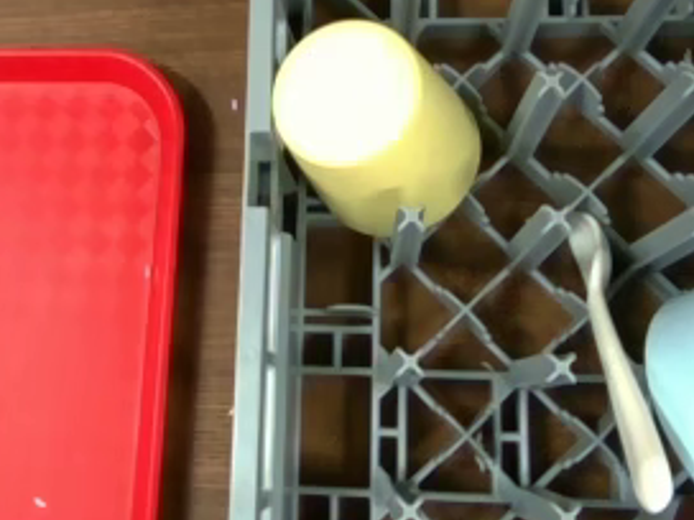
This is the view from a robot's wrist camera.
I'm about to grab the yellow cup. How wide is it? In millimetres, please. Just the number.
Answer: 62
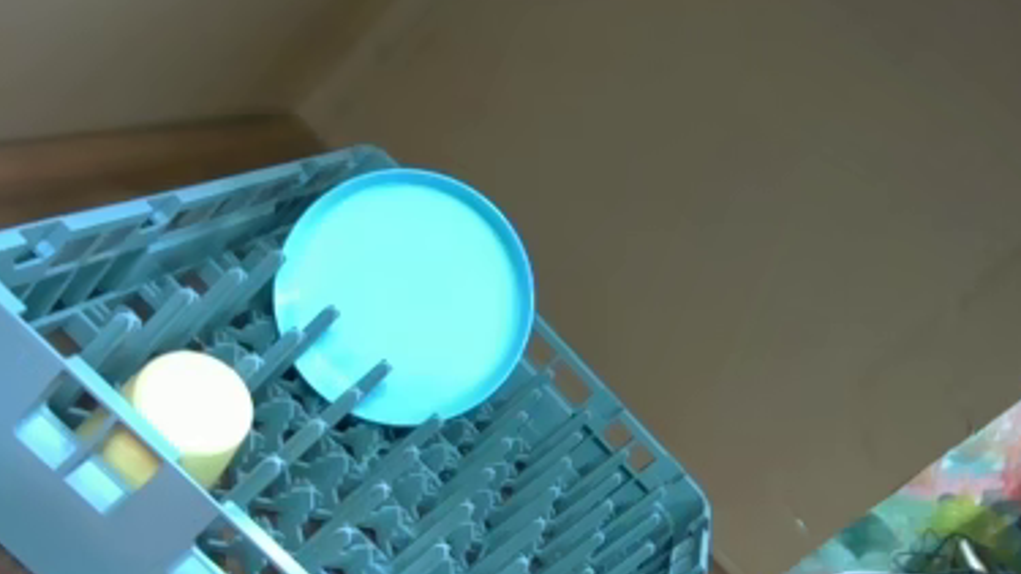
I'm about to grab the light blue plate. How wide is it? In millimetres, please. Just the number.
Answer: 185
